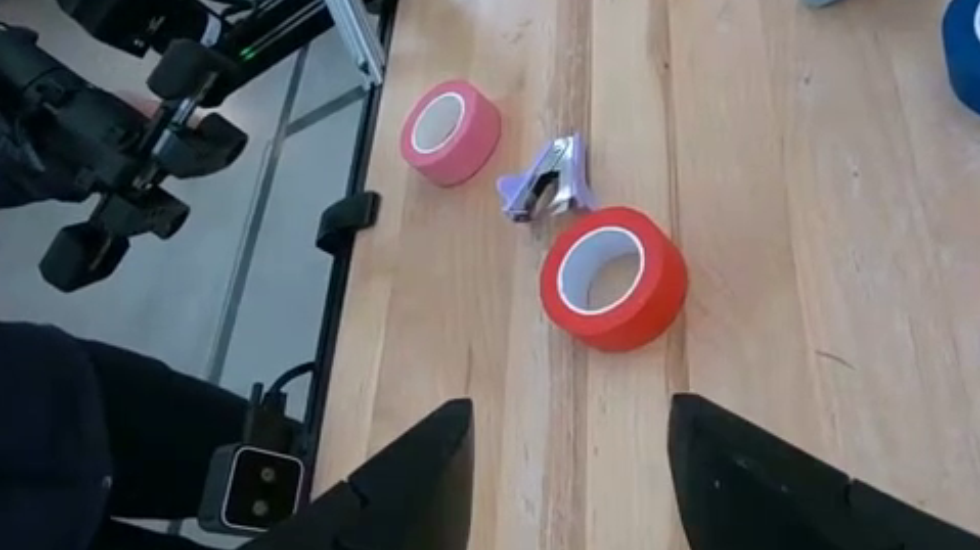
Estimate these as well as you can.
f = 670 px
Input: After mirroring the image left-to-right, would the pink roll at [453, 131] sit to the right or left of the red roll at [614, 275]?
Output: Right
Input: A bar sliding in from the right side of the image would reach which one last, the red roll at [614, 275] or the pink roll at [453, 131]?
Output: The pink roll
Input: If the image were displayed upside down on a monitor, which of the red roll at [614, 275] or the purple stapler remover at [545, 176] would a viewer see further down the screen?
Output: The purple stapler remover
